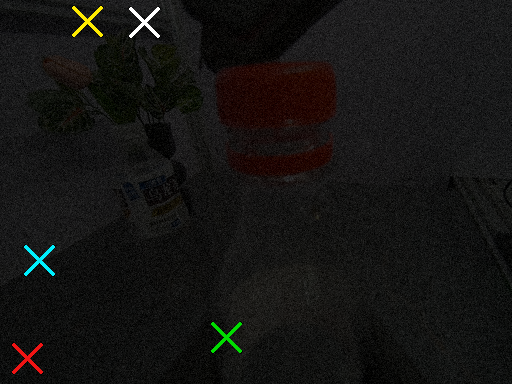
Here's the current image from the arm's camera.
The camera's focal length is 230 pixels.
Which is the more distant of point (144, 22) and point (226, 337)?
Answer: point (144, 22)
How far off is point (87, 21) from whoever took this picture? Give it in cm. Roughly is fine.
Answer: roughly 52 cm
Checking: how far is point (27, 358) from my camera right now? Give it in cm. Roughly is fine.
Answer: roughly 30 cm
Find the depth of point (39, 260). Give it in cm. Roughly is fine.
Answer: roughly 50 cm
